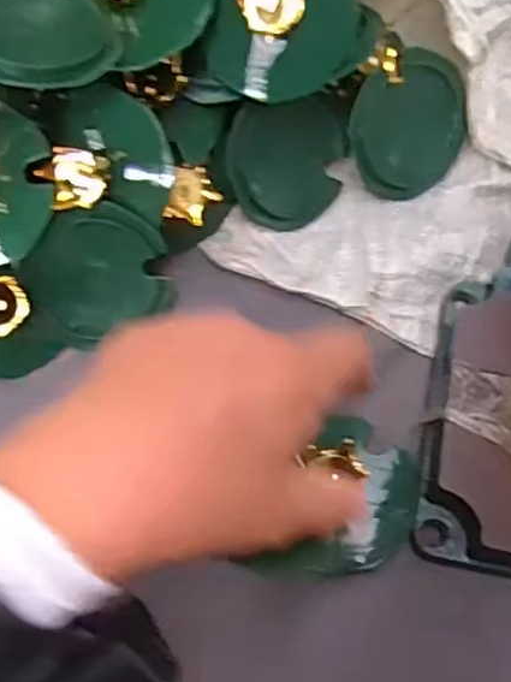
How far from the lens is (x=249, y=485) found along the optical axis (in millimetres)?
216

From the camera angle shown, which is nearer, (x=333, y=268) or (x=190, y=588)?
(x=190, y=588)

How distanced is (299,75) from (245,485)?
294 millimetres

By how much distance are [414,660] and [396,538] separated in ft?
0.178

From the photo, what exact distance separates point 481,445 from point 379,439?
0.050 metres

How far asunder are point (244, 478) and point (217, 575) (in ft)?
0.388

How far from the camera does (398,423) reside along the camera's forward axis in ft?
1.183

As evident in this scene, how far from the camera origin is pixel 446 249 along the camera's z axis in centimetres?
39.4

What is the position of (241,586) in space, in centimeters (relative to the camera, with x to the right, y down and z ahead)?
(-0.6, 11.0, 31.6)

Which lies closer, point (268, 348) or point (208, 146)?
point (268, 348)

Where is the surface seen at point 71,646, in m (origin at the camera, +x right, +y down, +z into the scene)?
(-0.054, 0.090, 0.205)

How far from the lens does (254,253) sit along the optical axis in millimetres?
403

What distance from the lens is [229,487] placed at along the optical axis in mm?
211

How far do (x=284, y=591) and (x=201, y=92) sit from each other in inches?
9.82

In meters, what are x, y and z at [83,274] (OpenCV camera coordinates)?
(-0.087, -0.033, 0.366)

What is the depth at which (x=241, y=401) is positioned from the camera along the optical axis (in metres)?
0.219

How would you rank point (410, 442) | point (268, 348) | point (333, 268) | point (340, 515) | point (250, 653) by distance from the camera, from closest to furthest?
point (268, 348) → point (340, 515) → point (250, 653) → point (410, 442) → point (333, 268)

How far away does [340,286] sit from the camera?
0.390m

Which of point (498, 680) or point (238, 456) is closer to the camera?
point (238, 456)

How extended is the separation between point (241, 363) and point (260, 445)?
2.6 cm

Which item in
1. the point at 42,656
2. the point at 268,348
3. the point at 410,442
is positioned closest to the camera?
the point at 42,656

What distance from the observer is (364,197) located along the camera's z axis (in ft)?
1.386

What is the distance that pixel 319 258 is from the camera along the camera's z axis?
402 mm
